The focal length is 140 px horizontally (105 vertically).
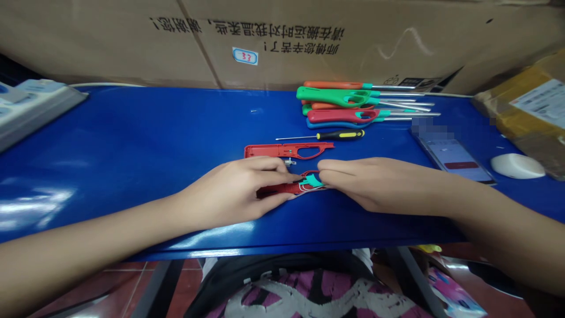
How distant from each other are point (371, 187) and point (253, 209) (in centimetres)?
11.8

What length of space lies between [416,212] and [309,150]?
164 millimetres

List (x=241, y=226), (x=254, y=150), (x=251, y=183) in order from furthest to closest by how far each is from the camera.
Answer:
(x=254, y=150) > (x=241, y=226) > (x=251, y=183)

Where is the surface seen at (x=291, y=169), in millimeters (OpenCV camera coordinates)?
(7, 23, 227)

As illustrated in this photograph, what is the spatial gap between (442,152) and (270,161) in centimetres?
31.0

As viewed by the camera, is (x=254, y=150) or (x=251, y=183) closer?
(x=251, y=183)

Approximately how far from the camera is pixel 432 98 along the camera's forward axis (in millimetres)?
364

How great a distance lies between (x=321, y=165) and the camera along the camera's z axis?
169 millimetres

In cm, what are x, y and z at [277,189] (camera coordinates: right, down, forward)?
(-1.3, 5.7, 20.4)

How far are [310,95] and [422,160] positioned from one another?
0.835 ft

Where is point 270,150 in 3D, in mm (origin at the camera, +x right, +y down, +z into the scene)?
(-28, -20, 236)

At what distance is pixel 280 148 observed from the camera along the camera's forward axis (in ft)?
0.782

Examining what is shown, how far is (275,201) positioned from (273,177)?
4.6 centimetres

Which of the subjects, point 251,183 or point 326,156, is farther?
point 326,156

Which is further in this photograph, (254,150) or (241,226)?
(254,150)

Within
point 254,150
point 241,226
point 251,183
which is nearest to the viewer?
point 251,183

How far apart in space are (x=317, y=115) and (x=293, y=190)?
0.175 metres

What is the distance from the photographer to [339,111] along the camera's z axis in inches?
10.22

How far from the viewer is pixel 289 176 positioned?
0.173 meters

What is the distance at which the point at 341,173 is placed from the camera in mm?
148

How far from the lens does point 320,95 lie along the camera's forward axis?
0.251m

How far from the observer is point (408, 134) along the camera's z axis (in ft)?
0.934

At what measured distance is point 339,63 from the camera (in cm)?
27.5
